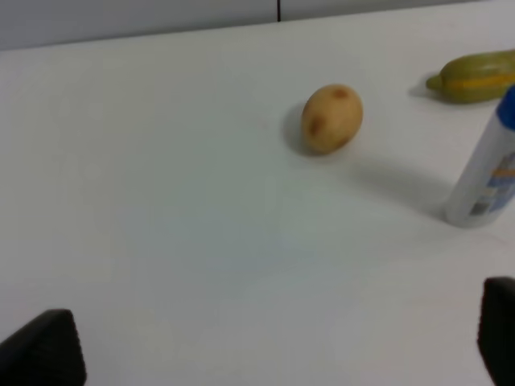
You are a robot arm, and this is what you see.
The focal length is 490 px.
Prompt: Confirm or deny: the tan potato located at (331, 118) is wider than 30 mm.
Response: yep

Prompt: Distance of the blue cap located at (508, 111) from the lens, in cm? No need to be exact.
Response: The depth is 31 cm.

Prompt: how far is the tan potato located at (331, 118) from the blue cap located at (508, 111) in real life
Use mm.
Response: That's roughly 169 mm.

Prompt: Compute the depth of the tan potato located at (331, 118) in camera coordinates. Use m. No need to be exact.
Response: 0.45 m, roughly.

